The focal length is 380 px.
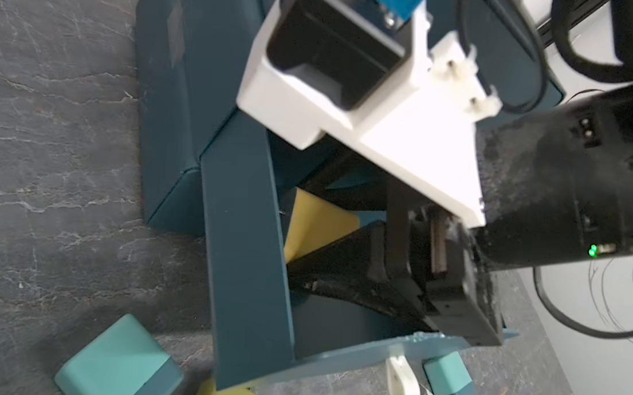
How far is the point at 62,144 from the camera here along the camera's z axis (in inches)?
9.88

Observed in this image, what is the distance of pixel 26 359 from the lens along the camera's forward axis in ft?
0.61

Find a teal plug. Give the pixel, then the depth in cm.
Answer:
(116, 380), 18.4 cm

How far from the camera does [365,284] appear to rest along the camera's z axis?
152 millimetres

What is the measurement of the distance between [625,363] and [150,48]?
812mm

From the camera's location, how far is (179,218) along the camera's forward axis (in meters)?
0.25

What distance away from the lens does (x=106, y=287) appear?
0.23 meters

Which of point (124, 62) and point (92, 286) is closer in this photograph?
point (92, 286)

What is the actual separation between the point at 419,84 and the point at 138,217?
22.3 centimetres

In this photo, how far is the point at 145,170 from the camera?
266mm

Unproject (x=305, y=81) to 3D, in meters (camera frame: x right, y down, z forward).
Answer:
(-0.003, -0.029, 0.104)

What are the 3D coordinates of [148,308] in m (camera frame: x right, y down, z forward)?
(-0.105, 0.065, 0.236)

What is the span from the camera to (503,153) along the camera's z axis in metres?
0.14

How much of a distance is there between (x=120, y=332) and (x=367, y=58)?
7.12 inches

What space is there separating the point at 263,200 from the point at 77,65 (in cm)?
21.9

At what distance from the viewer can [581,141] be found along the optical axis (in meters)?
0.13

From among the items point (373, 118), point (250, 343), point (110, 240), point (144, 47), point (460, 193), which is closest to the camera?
point (373, 118)

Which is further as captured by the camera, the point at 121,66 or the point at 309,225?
the point at 121,66
